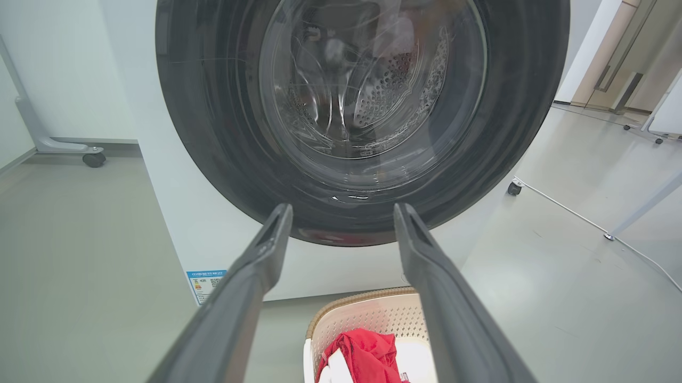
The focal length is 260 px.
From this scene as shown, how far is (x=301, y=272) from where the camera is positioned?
1.676 feet

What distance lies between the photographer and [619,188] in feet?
4.956

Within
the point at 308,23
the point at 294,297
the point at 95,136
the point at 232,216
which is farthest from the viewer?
the point at 95,136

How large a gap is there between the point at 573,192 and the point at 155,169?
1791 mm

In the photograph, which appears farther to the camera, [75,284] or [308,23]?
[75,284]

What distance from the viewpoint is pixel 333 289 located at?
1.862 ft

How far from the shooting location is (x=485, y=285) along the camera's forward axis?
28.86 inches

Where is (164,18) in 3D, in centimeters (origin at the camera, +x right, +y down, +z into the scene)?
(-17.0, -17.7, 23.6)

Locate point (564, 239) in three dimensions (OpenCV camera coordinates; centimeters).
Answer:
(87.2, 14.2, 98.8)

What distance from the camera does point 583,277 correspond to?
82.8 centimetres

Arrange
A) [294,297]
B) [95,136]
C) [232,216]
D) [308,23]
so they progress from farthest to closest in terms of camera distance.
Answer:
[95,136]
[294,297]
[232,216]
[308,23]

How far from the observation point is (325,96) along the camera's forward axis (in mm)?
359

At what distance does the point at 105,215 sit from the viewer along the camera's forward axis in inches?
28.39

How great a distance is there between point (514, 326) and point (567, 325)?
171 millimetres

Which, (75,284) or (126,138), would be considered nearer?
(75,284)

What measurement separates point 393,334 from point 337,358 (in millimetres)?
143

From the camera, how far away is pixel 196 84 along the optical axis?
0.273 m

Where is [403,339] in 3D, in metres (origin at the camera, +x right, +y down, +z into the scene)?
(0.128, 0.285, 0.536)

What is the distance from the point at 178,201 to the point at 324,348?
1.115ft

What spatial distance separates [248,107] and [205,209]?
0.178 metres

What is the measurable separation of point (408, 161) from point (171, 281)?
0.585 meters

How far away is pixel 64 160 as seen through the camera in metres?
0.926
